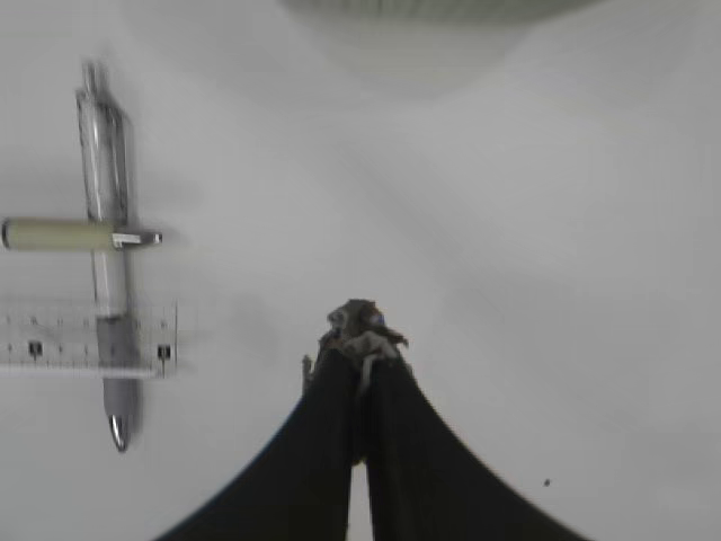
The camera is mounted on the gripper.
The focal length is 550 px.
> Find the depth of the spot at pixel (x=383, y=397).
Approximately 9.4cm.
> the depth at the spot at pixel (x=532, y=438)?
Approximately 24.1cm.
> Is the spot at pixel (x=705, y=508) at less than 12cm from the camera? Answer yes or no.
No.
> How far into the scene is the spot at pixel (x=43, y=23), counting from the camera?
Approximately 21.2cm.
> Estimate the distance between the camera and the spot at pixel (x=517, y=431).
Approximately 24.0cm.
> I'd like the distance from the camera to the spot at pixel (x=596, y=494).
Approximately 24.5cm.
